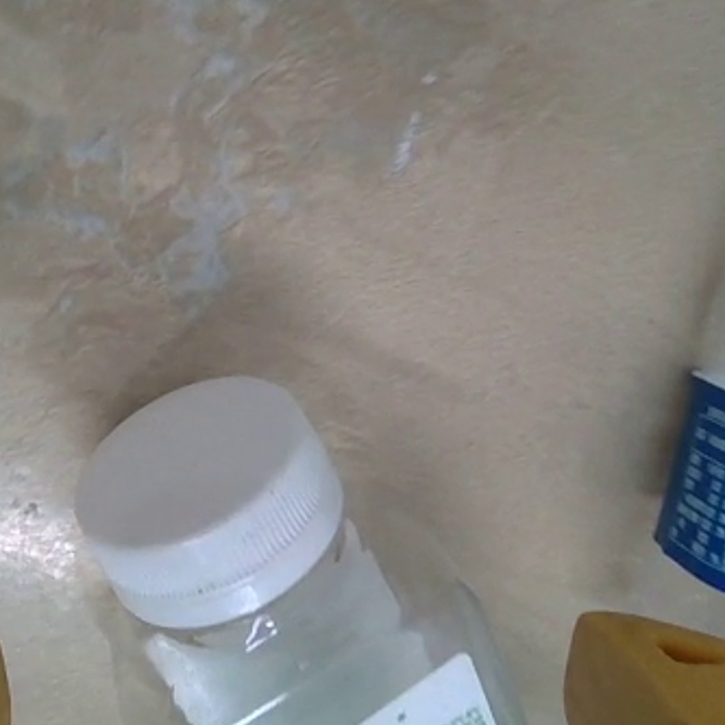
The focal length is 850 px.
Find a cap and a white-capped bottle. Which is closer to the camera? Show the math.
Cap: pixel (210, 495), depth: about 12.2 cm
White-capped bottle: pixel (321, 713), depth: about 14.3 cm
Depths: 12.2 < 14.3
Answer: cap
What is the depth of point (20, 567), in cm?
15.6
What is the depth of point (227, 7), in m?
0.133
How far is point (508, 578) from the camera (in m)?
0.208
